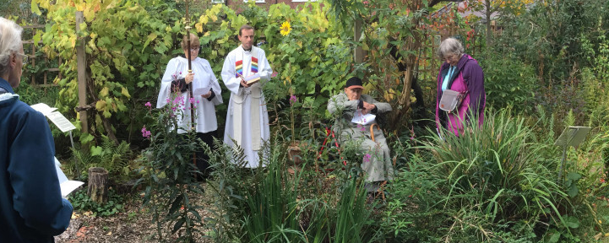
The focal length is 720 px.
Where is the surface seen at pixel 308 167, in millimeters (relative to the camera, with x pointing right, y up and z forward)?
(44, -376, 5923)

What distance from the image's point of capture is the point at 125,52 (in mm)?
9132

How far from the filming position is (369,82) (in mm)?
6916

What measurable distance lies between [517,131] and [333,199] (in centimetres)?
200

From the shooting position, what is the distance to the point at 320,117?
27.4 ft

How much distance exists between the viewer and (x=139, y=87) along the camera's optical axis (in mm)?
9369

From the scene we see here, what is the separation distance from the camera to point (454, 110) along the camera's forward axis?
7006 millimetres

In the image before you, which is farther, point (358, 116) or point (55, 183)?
point (358, 116)

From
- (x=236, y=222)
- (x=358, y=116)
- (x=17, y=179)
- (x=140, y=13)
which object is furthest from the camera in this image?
(x=140, y=13)

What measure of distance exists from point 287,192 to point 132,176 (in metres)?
3.49

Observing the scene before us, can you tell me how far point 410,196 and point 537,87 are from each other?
454 centimetres

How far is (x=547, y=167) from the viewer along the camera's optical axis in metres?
6.20

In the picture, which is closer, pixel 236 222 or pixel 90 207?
pixel 236 222

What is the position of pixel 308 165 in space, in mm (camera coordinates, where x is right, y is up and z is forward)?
(44, -365, 5970)

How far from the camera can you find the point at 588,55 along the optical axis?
1092 cm

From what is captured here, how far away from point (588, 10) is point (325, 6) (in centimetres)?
540

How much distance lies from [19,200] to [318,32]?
20.5 feet

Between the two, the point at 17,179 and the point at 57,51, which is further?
the point at 57,51

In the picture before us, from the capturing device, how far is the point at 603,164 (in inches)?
255

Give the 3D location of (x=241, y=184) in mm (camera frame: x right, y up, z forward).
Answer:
(-437, -449, 5220)

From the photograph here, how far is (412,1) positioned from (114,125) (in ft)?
14.4

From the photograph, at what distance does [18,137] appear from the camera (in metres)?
2.89

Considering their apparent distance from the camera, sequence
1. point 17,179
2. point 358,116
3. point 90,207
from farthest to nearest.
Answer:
point 90,207, point 358,116, point 17,179
